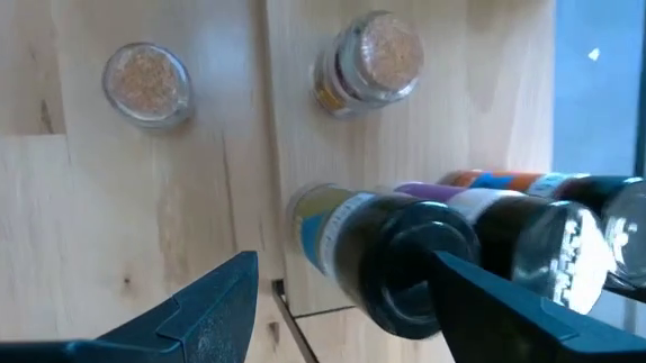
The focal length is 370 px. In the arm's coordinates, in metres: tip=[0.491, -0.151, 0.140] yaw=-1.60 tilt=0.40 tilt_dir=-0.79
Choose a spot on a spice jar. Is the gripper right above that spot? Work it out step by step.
Spice jar: pixel (367, 67)
Going straight down, the gripper lands at: (326, 253)
Error right in the image ≈ 0.024 m
Error up in the image ≈ 0.070 m
Image right, in the arm's axes = (cos(yaw), sin(yaw)) = (cos(-1.60), sin(-1.60)) = (-0.029, -1.000)
Image up, in the arm's axes = (-sin(yaw), cos(yaw)) = (1.000, -0.029)
Move = error right × image right + error up × image up = 0.024 × (-0.029, -1.000) + 0.070 × (1.000, -0.029) = (0.069, -0.026) m
New position = tip + move = (0.491, -0.151) + (0.069, -0.026) = (0.560, -0.177) m
Length of the move = √(0.069² + (-0.026)²) = 0.074 m
Lined up (within 0.02 m)? 0.074 ≥ 0.02, so no
